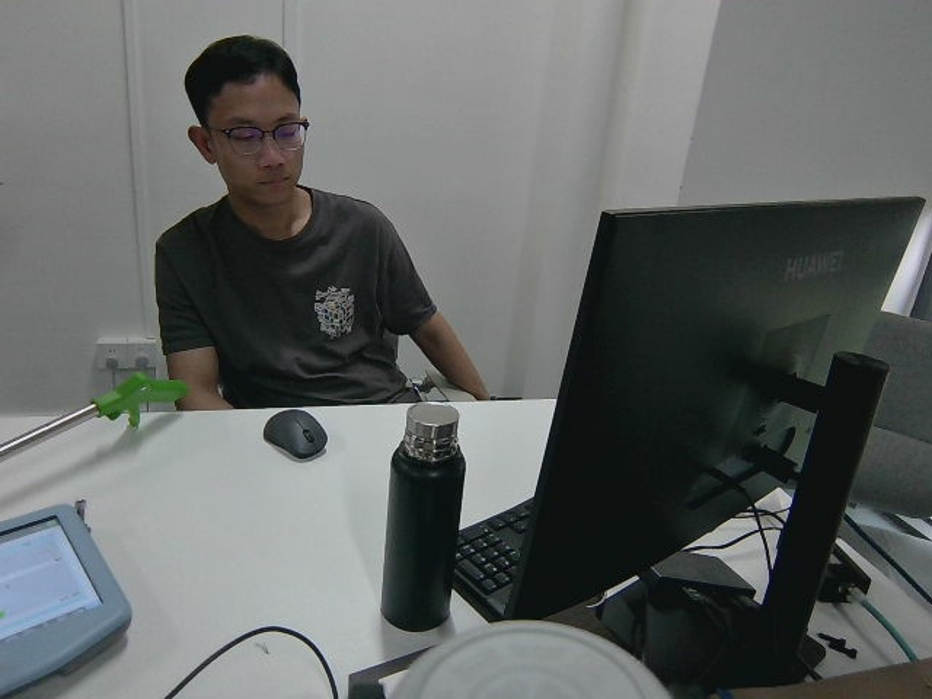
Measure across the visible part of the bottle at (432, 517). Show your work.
Actual size ~ 6.7 cm
Edge pixels: (387, 512), (458, 520)
Size in the image = sqrt((458 - 387)**2 + (520 - 512)**2) = 71 px
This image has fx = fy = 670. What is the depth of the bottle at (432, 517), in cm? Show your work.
Depth = focal length * actual size / size in the image = 670 * 6.7 / 71 = 63.2 cm
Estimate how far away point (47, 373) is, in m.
2.113
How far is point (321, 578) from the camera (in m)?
0.719
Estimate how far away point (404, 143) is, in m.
2.172
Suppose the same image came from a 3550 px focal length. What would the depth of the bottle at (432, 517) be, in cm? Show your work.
Depth = focal length * actual size / size in the image = 3550 * 6.7 / 71 = 335.0 cm
